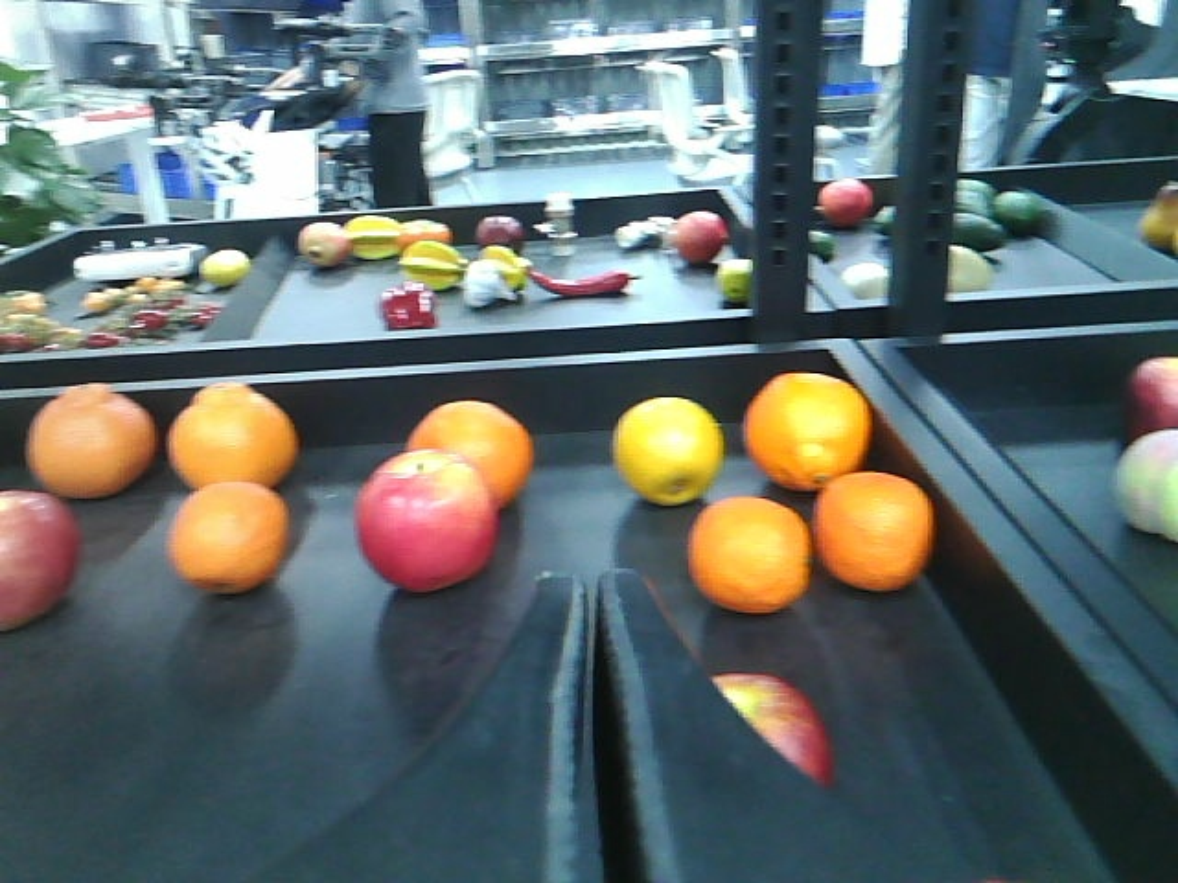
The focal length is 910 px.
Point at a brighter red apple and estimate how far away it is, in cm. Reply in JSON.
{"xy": [427, 514], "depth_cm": 59.0}
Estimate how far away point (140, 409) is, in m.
0.825
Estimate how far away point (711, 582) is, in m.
0.564
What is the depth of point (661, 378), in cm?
84.5
